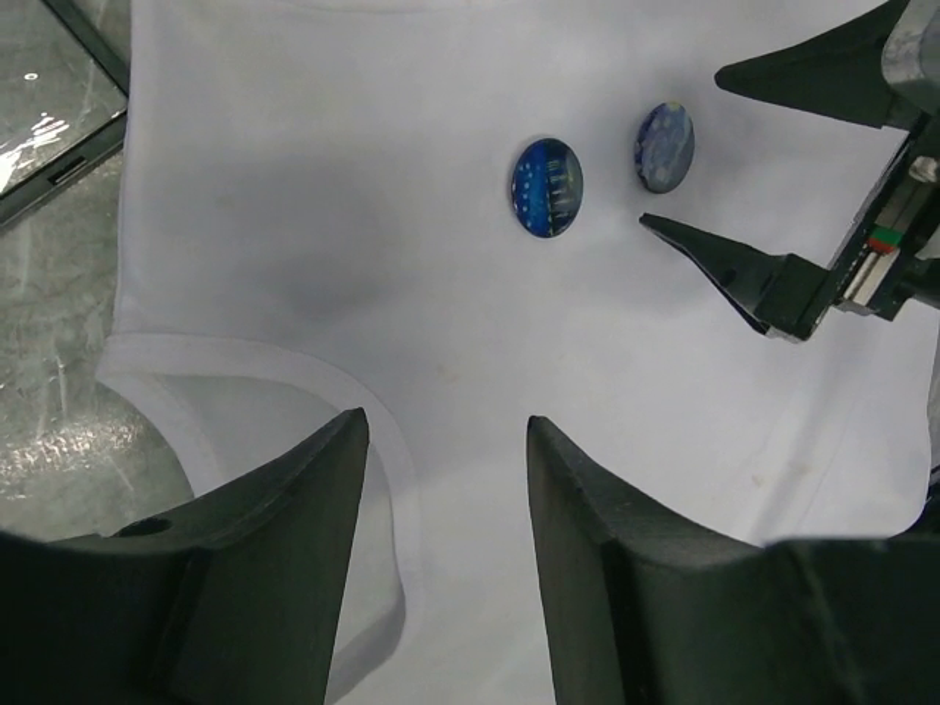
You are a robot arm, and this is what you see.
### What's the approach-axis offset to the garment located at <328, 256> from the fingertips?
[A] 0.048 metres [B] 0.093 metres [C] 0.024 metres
B

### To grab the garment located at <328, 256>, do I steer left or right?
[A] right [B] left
B

